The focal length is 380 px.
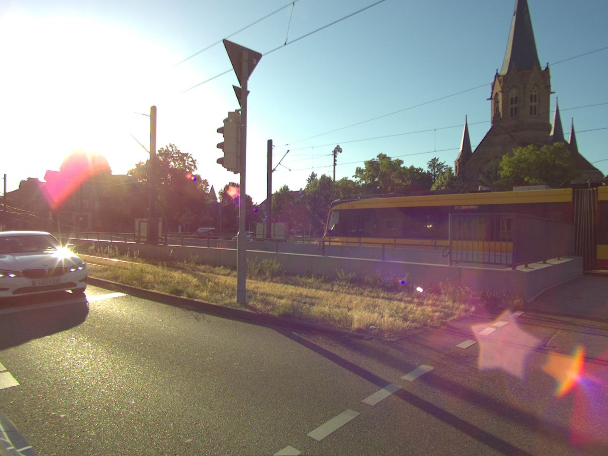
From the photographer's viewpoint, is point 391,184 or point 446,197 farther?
point 391,184

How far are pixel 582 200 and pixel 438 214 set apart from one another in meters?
5.49

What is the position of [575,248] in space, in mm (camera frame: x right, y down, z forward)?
(9598, 694, 13657)

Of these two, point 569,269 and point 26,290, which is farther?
point 569,269

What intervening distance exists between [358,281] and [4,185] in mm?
48759

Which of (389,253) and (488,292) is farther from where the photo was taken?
(389,253)

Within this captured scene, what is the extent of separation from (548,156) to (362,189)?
1315 inches

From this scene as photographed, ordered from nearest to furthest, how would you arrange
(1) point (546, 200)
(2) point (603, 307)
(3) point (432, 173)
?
(2) point (603, 307) < (1) point (546, 200) < (3) point (432, 173)

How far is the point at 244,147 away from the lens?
6.63m

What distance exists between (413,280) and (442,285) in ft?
2.33

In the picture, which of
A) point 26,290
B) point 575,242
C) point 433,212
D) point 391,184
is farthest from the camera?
point 391,184

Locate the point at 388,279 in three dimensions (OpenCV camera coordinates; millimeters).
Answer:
(2014, 1187, 9153)

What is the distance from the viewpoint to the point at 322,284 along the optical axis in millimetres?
9814

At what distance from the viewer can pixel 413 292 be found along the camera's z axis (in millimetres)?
8669

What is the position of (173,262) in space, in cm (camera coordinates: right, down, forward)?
(-528, 135, 1523)

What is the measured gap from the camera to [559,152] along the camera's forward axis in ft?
181

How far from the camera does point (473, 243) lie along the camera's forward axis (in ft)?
56.1

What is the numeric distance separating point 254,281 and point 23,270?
512 centimetres

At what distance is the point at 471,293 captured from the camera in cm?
769

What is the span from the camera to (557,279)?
964cm

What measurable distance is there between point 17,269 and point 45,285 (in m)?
0.59

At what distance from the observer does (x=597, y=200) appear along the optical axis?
14319 mm

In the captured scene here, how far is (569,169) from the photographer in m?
52.8
